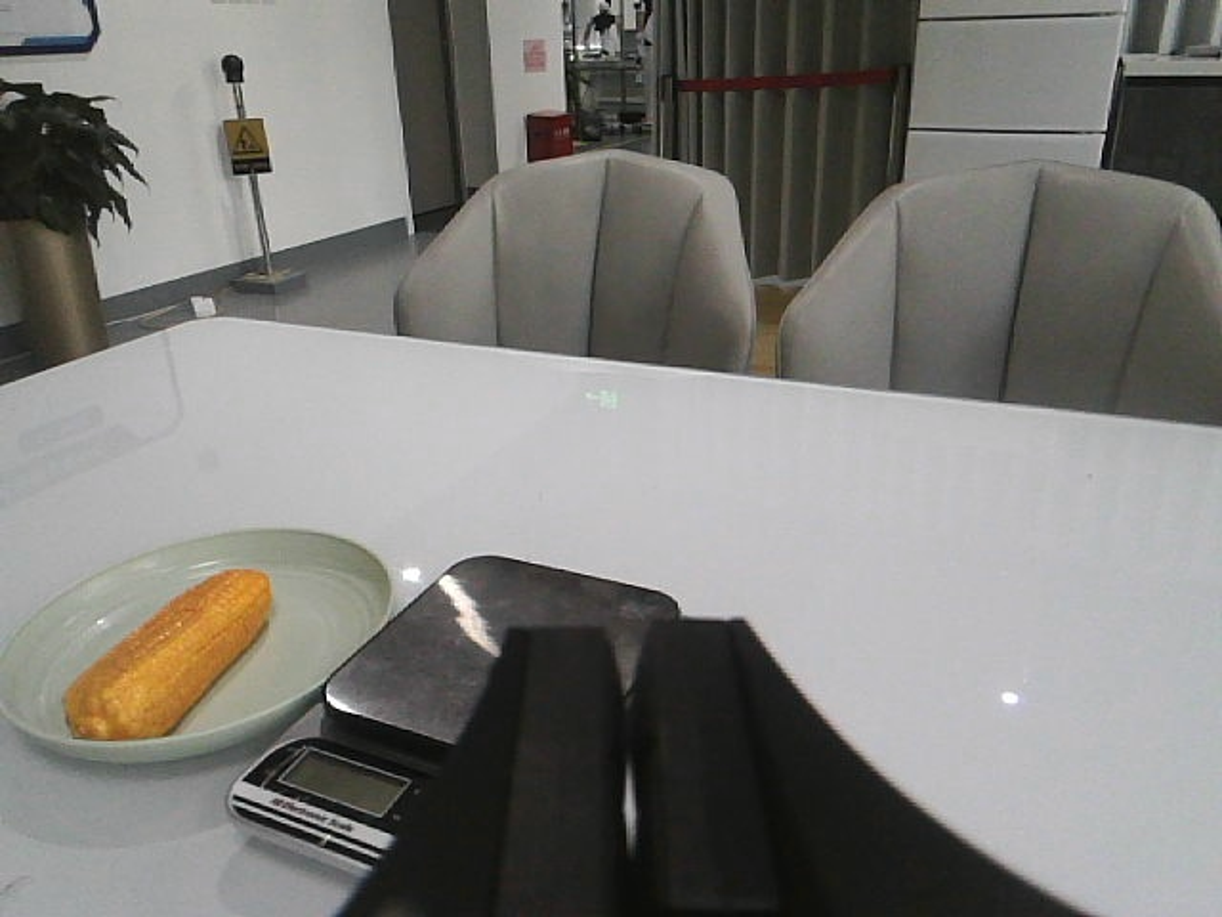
To pick up the corn at <138, 692>, how wide is it across in centimeters? Write numbers in words.
Answer: five centimetres
Which object has the greater depth, the plate at <329, 583> or the corn at <138, 692>?
Answer: the plate
How long does the corn at <138, 692> measure from end to end in centimeters? Write numbers in words.
Answer: twelve centimetres
